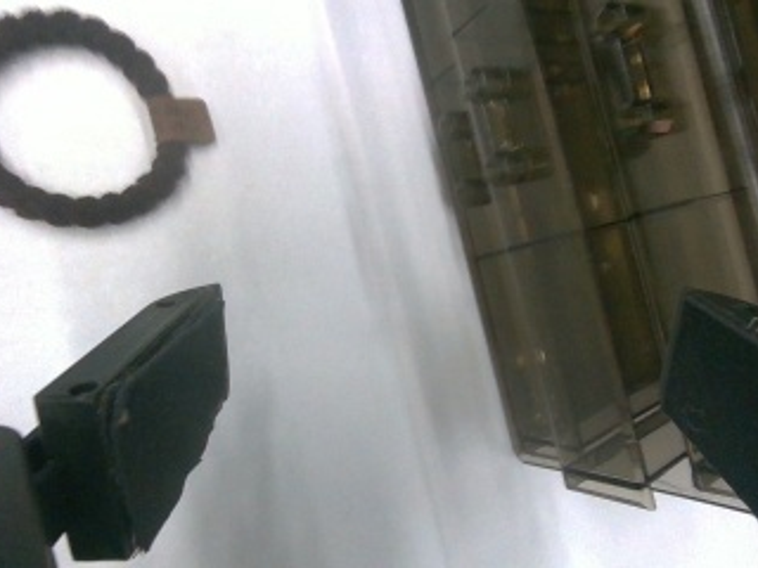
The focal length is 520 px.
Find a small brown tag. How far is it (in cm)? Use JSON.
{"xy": [181, 121], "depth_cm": 15.4}
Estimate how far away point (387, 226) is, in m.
0.189
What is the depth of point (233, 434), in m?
0.152
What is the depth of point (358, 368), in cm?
17.6
